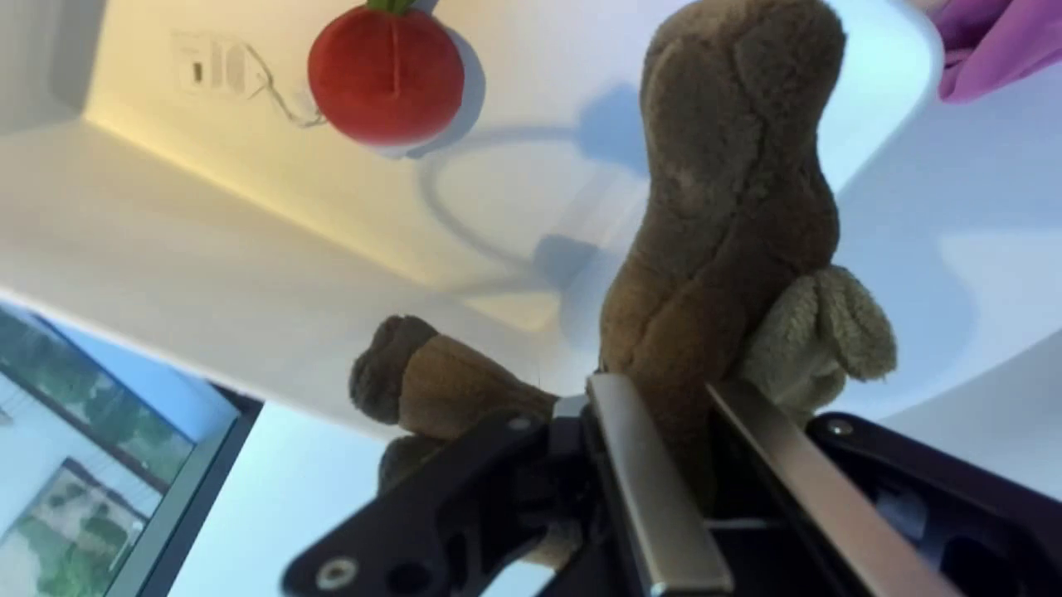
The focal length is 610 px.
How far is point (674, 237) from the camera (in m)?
0.13
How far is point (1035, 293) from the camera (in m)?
0.48
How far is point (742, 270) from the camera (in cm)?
12.7
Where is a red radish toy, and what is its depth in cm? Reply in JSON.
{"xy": [385, 59], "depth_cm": 30.3}
